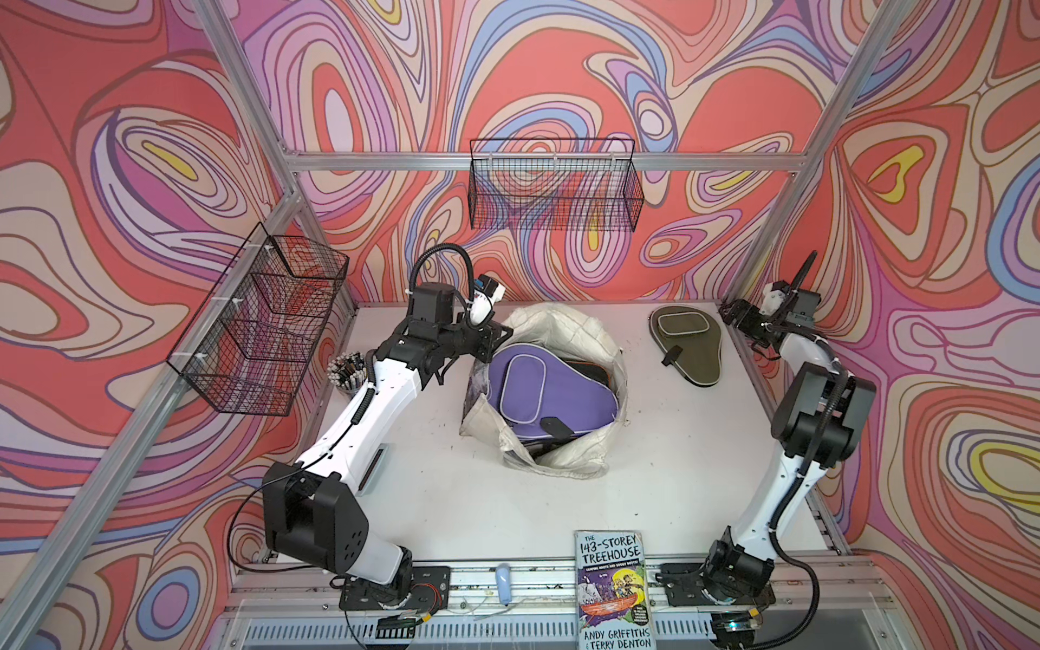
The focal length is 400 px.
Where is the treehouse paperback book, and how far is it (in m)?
(616, 559), 0.758 m
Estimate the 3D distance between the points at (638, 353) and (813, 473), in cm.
55.9
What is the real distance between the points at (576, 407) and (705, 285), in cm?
69.2
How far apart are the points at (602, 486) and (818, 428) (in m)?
0.457
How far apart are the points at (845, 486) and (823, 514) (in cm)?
8.9
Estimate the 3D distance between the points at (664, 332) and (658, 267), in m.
0.193
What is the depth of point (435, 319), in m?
0.608
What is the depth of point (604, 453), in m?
0.692
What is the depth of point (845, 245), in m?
0.819
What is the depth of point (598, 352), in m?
0.799
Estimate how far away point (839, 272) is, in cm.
83.2
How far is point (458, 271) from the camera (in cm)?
117.2
